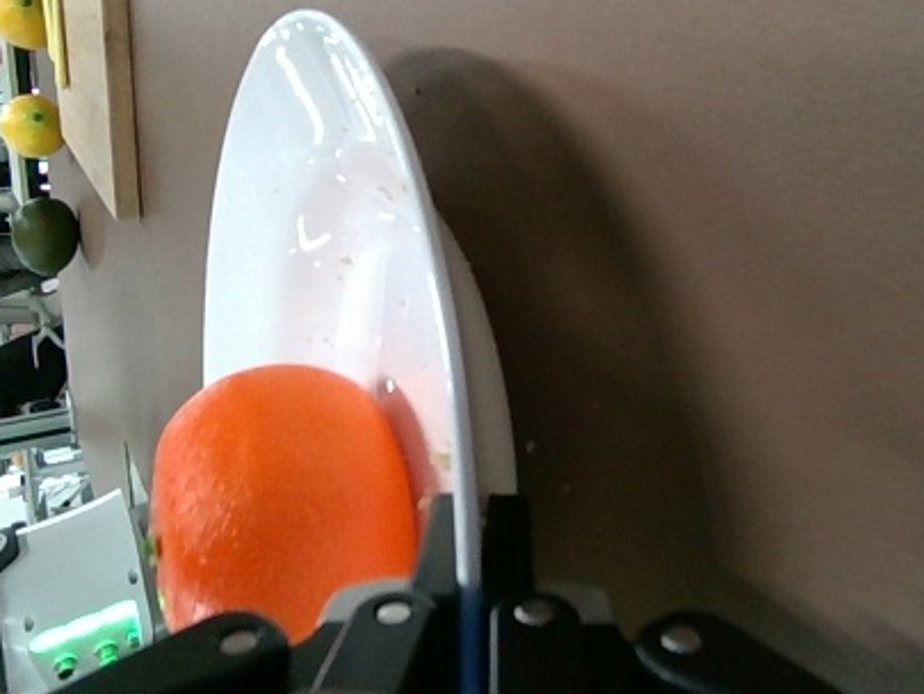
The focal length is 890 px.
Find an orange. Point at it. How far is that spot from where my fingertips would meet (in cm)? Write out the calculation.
Where the fingertips would meet: at (488, 551), depth ≈ 16.4 cm
Orange: at (279, 487), depth ≈ 19.9 cm
Ahead = object depth − fingertip depth = 19.9 − 16.4 = 3.5 cm
Right of the fingertips ≈ -4.9 cm
Down from the fingertips ≈ -0.2 cm
Total distance = √(ahead² + right² + down²) = √(3.5² + (-4.9)² + (-0.2)²) = 6.0 cm
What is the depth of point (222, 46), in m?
0.389
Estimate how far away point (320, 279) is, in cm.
26.5
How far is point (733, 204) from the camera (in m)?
0.143
